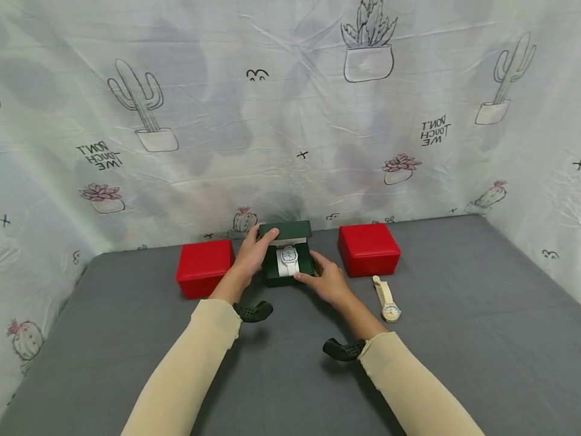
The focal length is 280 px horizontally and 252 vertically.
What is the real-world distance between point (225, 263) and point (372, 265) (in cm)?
30.1

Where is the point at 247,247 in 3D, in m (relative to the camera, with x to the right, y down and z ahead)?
(-0.079, 0.059, 0.520)

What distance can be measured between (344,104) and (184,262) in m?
0.444

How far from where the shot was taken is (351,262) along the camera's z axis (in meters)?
0.580

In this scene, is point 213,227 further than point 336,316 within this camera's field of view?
Yes

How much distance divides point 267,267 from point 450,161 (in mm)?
465

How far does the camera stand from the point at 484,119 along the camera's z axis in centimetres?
54.2

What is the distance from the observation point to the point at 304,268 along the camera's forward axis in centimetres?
59.7

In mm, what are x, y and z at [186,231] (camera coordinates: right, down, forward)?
(-250, 36, 678)

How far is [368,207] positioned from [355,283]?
0.214m

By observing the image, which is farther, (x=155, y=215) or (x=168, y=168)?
(x=155, y=215)

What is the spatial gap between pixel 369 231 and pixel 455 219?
0.311 m

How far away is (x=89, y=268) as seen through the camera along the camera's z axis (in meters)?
0.644

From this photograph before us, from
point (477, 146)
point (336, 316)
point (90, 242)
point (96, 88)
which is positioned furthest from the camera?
point (90, 242)

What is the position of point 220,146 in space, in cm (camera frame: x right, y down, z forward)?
(-12.9, -14.7, 52.2)

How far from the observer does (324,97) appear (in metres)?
0.481

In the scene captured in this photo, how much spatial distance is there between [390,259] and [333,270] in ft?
0.427

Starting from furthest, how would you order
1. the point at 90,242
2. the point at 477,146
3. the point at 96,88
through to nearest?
the point at 90,242 > the point at 477,146 > the point at 96,88

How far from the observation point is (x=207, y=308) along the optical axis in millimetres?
418

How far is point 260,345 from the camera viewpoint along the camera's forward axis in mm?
495

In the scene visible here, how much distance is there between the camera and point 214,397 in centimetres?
43.0

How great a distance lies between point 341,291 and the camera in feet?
1.611

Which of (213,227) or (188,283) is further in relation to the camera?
(213,227)
